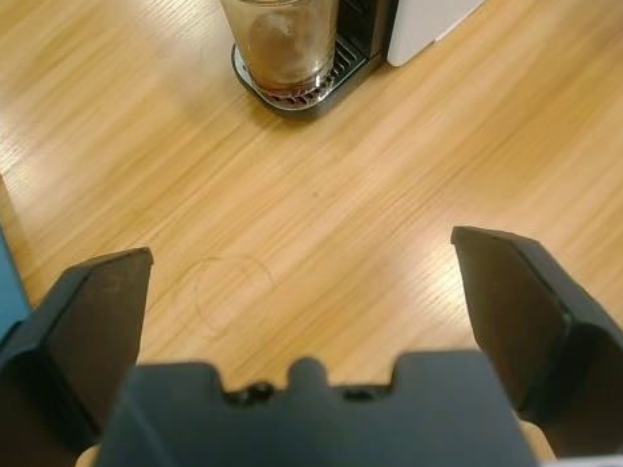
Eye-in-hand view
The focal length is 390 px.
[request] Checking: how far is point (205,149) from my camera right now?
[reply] 30.5 centimeters
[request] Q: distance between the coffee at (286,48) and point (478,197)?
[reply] 16.4 centimeters
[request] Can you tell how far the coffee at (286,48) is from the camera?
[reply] 24.0 centimeters
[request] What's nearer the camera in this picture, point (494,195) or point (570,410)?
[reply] point (570,410)
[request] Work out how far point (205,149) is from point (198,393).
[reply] 27.6 centimeters
